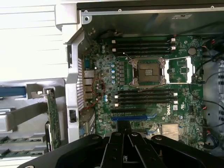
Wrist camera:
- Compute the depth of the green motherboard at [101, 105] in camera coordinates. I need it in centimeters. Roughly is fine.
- About 36 cm from the camera.
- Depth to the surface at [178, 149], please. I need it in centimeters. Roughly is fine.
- The depth is 9 cm.
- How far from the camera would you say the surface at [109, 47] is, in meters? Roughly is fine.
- Somewhere near 0.36 m.
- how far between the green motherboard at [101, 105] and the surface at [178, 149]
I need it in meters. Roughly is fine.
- Estimated: 0.28 m.
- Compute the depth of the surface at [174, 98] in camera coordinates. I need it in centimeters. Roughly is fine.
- I'd estimate 35 cm.
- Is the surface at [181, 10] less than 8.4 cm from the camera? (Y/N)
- N
